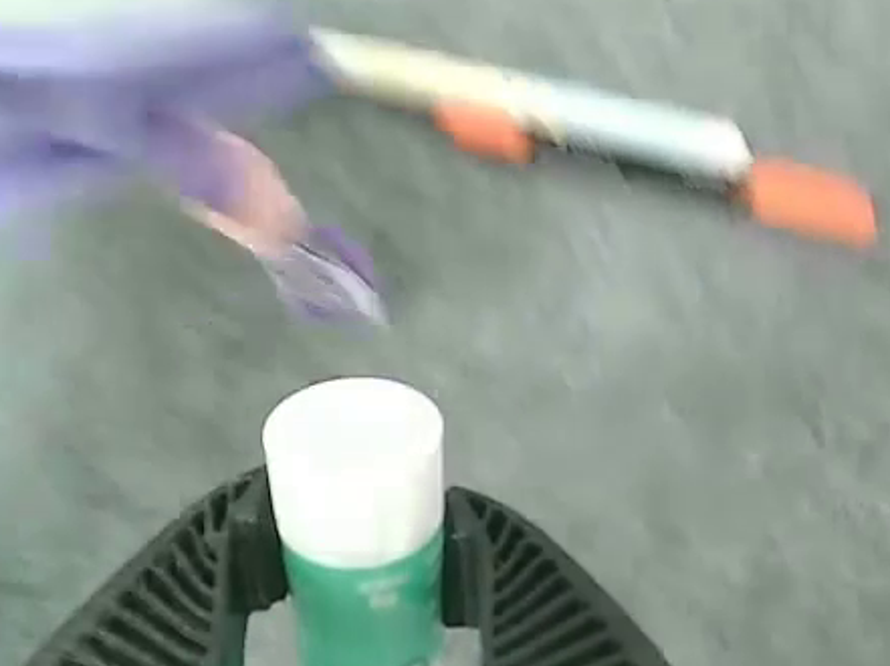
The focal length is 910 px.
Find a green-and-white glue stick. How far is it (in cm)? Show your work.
Location: (360, 620)
Endpoints: (296, 612), (441, 608)
Apparent size = sqrt((441 - 296)**2 + (612 - 608)**2) = 145 px
Actual size ~ 2.0 cm
Depth = focal length * actual size / apparent size = 910 * 2.0 / 145 = 12.6 cm
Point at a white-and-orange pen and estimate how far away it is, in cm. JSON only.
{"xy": [568, 126], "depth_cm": 29.5}
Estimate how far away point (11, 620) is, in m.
0.286
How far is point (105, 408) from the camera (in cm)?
29.1
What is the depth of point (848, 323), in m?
0.297
